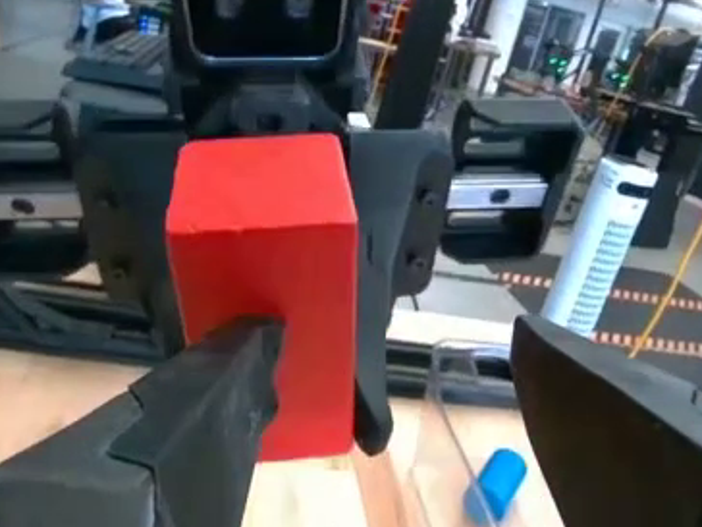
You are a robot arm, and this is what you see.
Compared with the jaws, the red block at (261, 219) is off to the left.
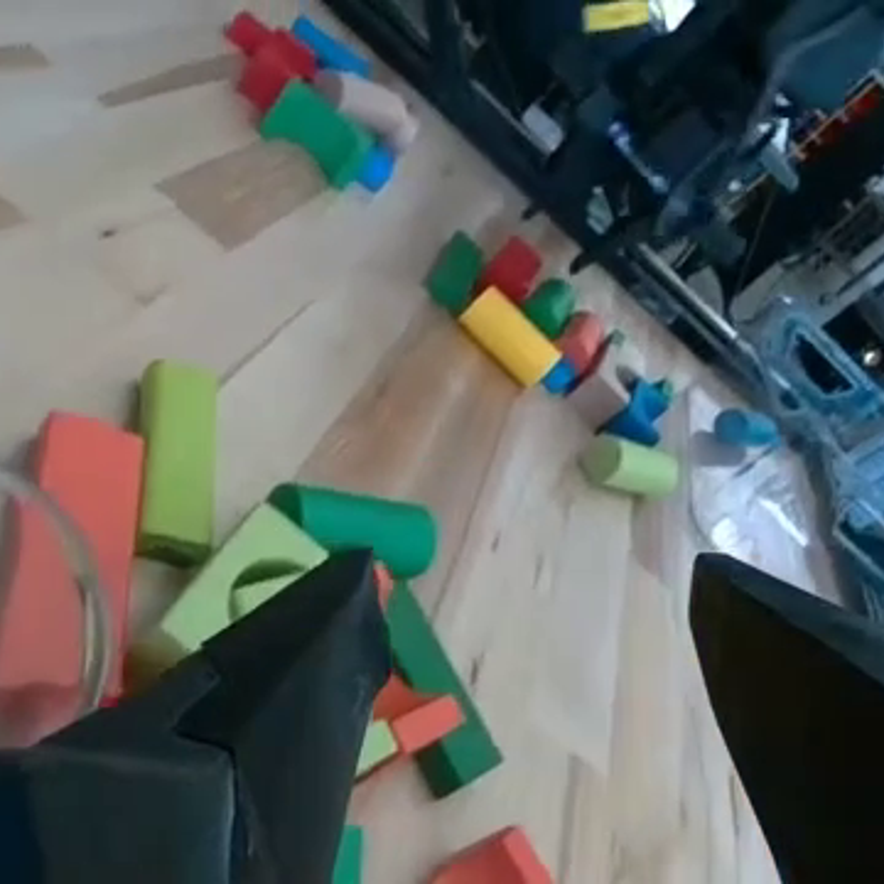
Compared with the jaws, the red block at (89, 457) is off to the left.
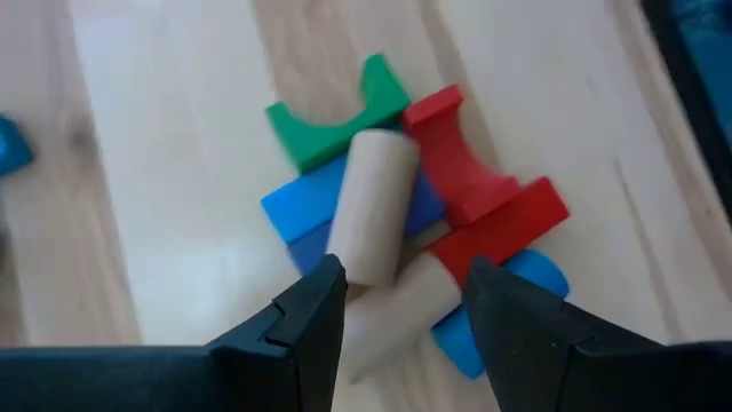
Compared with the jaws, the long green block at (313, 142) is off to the left.
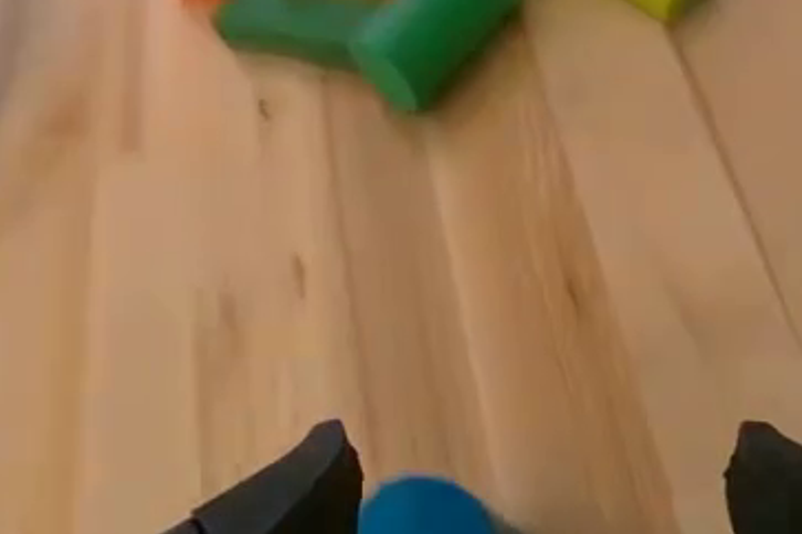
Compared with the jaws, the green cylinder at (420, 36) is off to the left.
